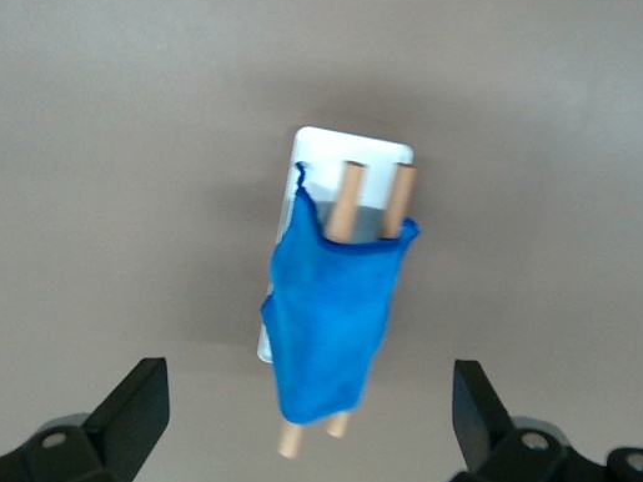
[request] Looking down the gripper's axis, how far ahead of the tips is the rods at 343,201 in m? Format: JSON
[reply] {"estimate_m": 0.161}
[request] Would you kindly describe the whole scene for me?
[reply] A white, tray-like object lies on a plain grey surface with wooden rods and a piece of blue cloth on top of it. The cloth covers the middle of the rods, leaving their ends showing. Two black gripper fingers reach in from the lower corners.
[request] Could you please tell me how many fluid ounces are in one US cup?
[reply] 8 fluid ounces
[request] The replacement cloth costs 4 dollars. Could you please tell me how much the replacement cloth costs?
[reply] 4 dollars
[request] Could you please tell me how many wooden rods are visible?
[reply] Two rods
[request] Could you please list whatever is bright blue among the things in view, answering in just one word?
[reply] Cloth
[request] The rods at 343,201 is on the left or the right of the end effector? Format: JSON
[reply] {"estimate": "right"}
